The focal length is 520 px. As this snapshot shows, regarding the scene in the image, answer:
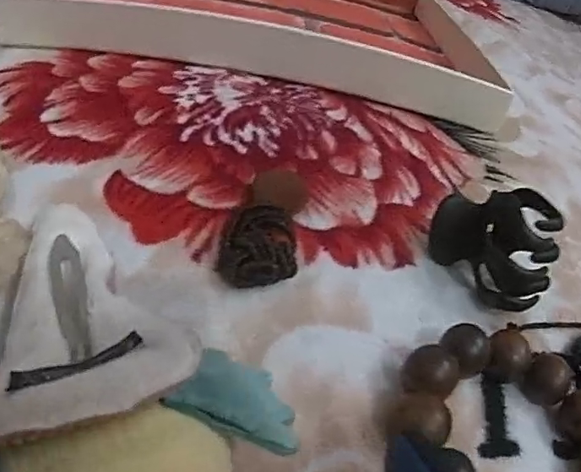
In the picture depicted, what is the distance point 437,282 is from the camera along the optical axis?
0.209 meters

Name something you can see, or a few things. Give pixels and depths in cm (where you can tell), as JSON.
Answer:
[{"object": "shallow tray", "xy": [252, 27], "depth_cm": 27.9}, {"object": "white felt hat", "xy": [100, 402], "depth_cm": 8.8}, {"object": "brown clip", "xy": [263, 231], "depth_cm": 17.9}, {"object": "brown bead bracelet", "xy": [519, 409]}]

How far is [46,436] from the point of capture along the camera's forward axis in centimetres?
8.5

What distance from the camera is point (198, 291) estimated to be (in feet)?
0.564

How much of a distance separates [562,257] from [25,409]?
257 millimetres

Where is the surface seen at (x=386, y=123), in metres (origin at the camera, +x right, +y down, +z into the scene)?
(0.058, -0.066, 0.301)

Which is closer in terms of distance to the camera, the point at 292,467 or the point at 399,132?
the point at 292,467

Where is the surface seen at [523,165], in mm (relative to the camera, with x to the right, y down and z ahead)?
(153, -48, 313)

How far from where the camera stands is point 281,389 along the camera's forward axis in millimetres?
152

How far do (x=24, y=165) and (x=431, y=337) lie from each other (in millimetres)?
178

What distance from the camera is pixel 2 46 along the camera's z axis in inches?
10.80

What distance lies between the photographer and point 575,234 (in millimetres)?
271

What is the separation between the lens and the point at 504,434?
0.159 metres

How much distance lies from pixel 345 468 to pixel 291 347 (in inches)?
1.73

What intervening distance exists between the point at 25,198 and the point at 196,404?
12.8cm

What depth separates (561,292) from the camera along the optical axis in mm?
229

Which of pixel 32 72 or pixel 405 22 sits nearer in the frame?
pixel 32 72

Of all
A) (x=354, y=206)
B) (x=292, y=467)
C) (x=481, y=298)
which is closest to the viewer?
(x=292, y=467)
